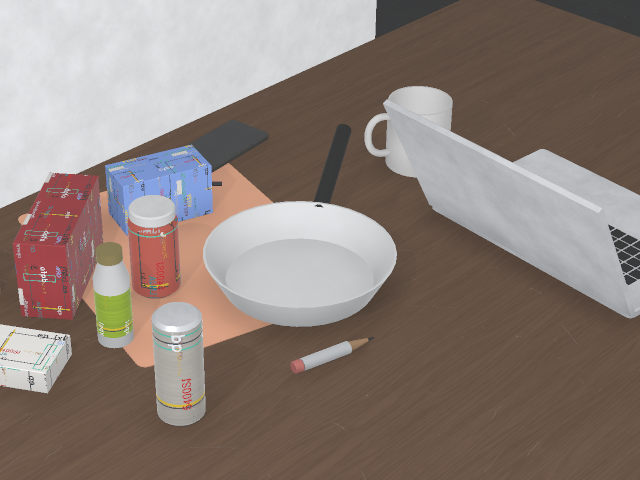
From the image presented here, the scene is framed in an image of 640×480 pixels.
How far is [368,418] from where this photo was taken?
61.86 inches

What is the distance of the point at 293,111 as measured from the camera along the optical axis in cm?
217.7

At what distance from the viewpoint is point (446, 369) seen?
1647mm

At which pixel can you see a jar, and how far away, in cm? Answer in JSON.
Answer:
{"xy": [154, 246], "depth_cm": 170.7}

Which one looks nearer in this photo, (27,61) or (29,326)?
(29,326)

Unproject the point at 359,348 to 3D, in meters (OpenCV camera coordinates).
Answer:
(0.046, 0.127, 1.678)

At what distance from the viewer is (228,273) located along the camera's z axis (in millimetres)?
1797

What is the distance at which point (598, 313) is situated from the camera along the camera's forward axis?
1744mm

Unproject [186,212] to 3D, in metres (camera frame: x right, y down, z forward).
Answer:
(-0.178, -0.037, 1.903)

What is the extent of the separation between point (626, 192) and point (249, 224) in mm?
528

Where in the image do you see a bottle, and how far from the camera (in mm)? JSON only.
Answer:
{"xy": [112, 297], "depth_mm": 1631}

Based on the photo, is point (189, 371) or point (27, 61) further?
point (27, 61)

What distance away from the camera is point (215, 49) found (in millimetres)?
2547

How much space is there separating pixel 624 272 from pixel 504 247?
15.8 cm

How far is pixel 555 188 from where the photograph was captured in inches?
63.40

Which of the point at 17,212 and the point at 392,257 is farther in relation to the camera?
the point at 17,212

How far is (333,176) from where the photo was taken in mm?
1906

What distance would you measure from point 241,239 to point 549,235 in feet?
1.297

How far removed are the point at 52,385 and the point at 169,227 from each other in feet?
0.777
